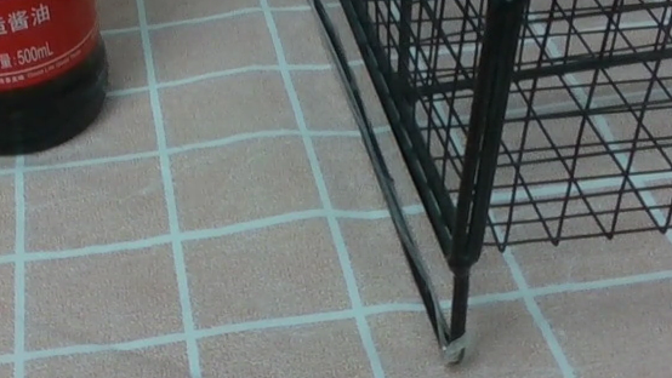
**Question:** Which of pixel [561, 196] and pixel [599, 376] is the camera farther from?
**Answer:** pixel [561, 196]

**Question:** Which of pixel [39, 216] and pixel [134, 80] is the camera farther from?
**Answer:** pixel [134, 80]

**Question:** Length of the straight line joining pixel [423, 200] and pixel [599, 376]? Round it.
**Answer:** about 7cm

